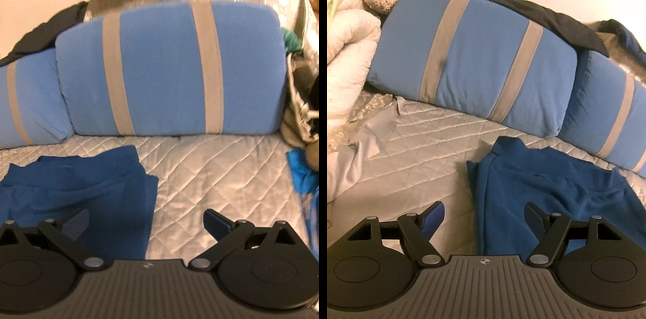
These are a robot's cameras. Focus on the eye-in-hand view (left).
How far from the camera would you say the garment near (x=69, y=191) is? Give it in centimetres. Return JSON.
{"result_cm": 37.1}
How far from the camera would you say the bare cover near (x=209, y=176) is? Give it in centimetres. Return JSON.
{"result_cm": 34.2}
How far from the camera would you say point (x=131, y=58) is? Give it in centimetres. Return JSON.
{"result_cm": 35.0}
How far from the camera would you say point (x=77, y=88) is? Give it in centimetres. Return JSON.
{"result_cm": 40.5}
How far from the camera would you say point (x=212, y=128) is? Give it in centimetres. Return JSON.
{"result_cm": 40.9}
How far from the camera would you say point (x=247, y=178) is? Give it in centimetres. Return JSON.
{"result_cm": 33.1}
